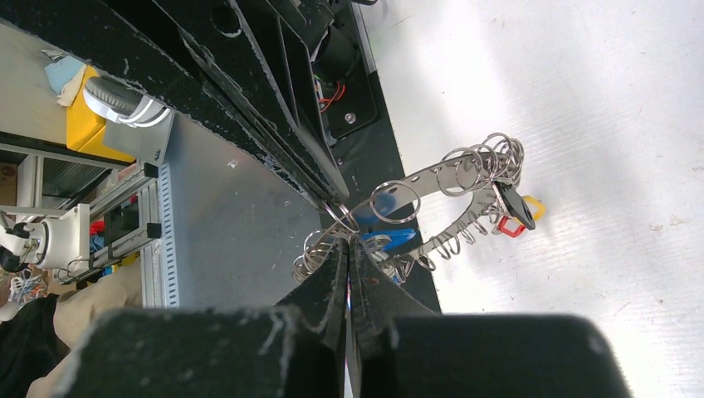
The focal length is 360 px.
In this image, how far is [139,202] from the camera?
2.411 feet

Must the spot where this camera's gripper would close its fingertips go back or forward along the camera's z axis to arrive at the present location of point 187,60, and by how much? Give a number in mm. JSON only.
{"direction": "back", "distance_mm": 35}

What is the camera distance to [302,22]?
16.8 centimetres

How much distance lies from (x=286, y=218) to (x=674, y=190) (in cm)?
40.5

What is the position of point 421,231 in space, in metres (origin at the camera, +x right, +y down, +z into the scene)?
(0.073, 0.032, 0.382)

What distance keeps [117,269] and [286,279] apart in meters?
0.496

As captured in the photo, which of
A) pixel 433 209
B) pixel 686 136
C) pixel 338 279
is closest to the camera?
pixel 338 279

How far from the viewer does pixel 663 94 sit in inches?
11.13

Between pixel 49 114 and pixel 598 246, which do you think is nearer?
pixel 598 246

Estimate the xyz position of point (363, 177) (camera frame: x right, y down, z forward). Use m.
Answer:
(0.013, -0.030, 0.432)

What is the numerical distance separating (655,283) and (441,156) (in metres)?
0.208

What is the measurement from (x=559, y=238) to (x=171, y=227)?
0.618 meters

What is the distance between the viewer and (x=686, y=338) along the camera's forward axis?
25.9 cm

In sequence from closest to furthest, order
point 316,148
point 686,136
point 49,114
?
point 316,148 → point 686,136 → point 49,114

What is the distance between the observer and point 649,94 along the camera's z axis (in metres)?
0.288

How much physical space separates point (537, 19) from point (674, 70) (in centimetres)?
12.2

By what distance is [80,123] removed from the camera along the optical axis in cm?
206.5

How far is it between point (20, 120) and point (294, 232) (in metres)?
2.372

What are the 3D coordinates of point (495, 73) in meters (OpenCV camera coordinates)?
(0.144, -0.130, 0.359)

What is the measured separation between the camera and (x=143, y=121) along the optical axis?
665mm

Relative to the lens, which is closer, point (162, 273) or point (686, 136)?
point (686, 136)

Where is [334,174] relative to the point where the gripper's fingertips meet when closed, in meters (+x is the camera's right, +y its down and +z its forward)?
(-0.007, -0.030, 0.004)

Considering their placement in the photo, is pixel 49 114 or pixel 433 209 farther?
pixel 49 114

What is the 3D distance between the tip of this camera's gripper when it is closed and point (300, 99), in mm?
70

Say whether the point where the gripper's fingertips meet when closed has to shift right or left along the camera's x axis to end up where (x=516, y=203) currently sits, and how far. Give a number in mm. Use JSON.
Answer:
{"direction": "right", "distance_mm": 90}

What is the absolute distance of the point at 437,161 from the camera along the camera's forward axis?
38.3 centimetres

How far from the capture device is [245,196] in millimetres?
549
